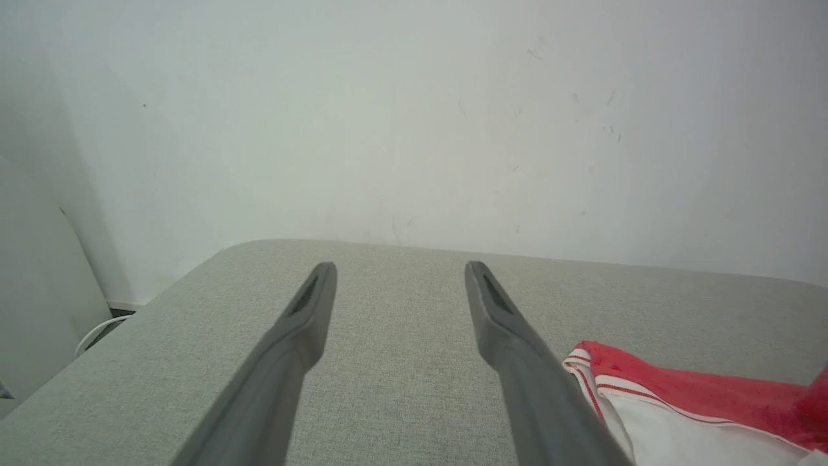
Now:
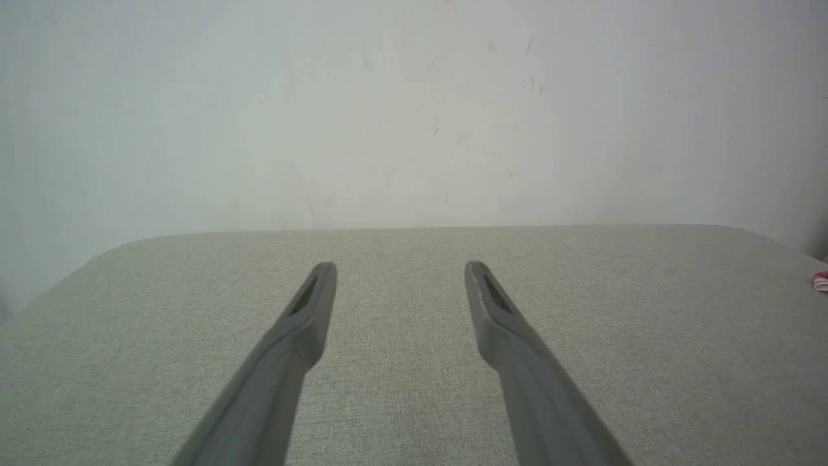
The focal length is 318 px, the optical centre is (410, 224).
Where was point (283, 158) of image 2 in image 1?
[376, 181]
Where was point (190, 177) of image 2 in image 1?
[298, 191]
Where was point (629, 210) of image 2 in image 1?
[703, 258]
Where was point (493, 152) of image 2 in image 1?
[567, 190]
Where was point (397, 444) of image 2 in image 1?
[496, 423]
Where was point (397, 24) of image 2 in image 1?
[491, 75]
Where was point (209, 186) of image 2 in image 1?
[312, 200]
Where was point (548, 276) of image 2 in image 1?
[623, 309]
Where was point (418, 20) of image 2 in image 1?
[510, 72]
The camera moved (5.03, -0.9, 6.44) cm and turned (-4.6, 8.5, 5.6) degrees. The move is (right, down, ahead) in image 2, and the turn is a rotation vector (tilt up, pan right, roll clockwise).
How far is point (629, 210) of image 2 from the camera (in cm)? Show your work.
Match in image 1: (703, 258)
Lens distortion: too large to triangulate
Depth by eye ≈ 67.0 cm
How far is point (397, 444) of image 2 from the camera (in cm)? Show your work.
Match in image 1: (496, 423)
Lens distortion: small
Corrected for the turn = (496, 423) rotated by (4.6, -8.5, -5.6) degrees = (461, 377)
Shift in y = 377 − 444 = -67 px
Pixels from centre = 377 − 224 = 153 px
Depth = (focal length × move down − pixels from centre × move ahead) ÷ shift = (318 × (-0.9) − 153 × 6.44) ÷ (-67) = (-286.2 − 985.32) ÷ (-67) = -1271.52 ÷ (-67) = 19.0 cm
